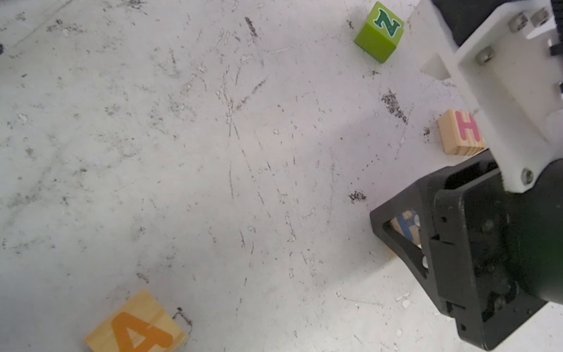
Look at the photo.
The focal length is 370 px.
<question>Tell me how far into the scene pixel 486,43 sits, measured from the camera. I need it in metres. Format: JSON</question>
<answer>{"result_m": 0.145}</answer>
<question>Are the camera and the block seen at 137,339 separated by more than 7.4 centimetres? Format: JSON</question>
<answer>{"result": true}</answer>
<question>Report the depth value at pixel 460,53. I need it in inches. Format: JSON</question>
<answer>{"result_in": 5.8}</answer>
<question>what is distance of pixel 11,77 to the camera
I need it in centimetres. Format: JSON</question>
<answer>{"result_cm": 20.9}</answer>
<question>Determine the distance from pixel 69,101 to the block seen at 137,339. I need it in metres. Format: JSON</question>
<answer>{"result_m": 0.123}</answer>
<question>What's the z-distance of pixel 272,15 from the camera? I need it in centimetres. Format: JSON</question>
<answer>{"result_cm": 28.1}</answer>
